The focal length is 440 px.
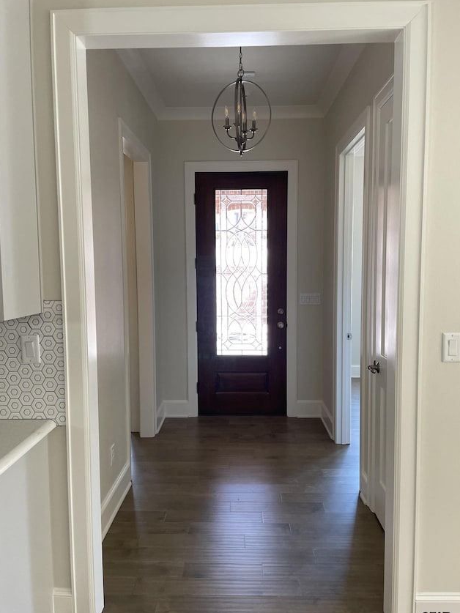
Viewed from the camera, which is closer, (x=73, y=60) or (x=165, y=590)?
(x=73, y=60)

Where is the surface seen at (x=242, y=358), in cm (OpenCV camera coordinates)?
(12, 51, 426)

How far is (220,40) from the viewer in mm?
1677

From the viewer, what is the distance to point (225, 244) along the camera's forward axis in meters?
4.13

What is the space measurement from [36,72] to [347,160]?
2425 millimetres

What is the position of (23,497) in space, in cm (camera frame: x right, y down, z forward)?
(-74, 69, 157)

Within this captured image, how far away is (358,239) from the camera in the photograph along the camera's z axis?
5987 millimetres

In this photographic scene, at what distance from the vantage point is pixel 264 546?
2300 mm

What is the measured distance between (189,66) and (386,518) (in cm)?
306

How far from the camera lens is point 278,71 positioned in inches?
128

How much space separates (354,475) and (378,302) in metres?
1.33

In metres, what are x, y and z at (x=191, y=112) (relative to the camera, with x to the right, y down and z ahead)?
(-0.35, -1.76, 3.98)

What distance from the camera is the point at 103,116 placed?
248 centimetres

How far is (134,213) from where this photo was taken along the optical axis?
145 inches

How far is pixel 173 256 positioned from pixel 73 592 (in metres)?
2.91

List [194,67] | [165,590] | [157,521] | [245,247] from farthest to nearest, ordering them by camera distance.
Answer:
[245,247]
[194,67]
[157,521]
[165,590]

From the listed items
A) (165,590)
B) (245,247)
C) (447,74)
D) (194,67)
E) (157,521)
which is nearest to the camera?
(447,74)

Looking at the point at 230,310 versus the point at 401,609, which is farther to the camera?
the point at 230,310

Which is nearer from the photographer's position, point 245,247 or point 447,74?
point 447,74

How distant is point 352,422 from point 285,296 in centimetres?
135

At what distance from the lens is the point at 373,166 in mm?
2602

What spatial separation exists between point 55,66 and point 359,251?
4.95m

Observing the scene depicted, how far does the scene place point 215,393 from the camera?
432 centimetres
